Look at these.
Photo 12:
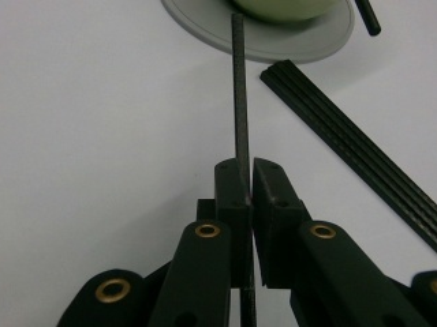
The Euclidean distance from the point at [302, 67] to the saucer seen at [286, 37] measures 2.6cm.
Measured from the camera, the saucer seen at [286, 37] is 20.8cm away.
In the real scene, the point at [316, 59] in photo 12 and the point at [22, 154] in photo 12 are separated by 18.7cm, point to point.
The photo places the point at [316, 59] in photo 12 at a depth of 20.5cm.
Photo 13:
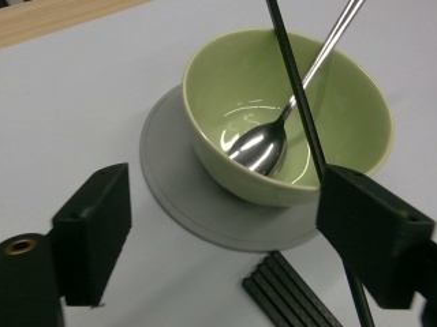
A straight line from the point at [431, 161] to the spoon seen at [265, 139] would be 15.9cm long.
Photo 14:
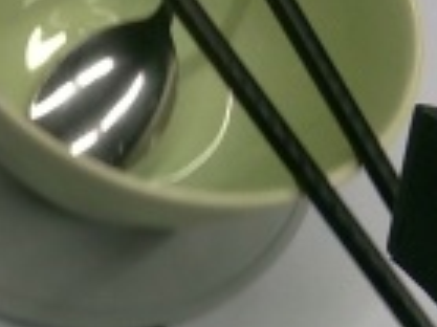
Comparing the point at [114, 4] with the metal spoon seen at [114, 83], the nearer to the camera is the metal spoon seen at [114, 83].
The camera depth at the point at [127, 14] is 21.5cm.
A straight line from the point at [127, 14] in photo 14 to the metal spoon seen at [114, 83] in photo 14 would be 4.6cm long.
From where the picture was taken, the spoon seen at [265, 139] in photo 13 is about 19.5cm away.
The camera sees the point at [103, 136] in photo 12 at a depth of 15.2cm.
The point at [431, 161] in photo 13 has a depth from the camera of 25.7cm.
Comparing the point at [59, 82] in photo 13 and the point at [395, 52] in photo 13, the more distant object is the point at [395, 52] in photo 13.
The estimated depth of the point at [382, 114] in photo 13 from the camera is 18.1cm.
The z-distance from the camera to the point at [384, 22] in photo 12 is 24.8cm.
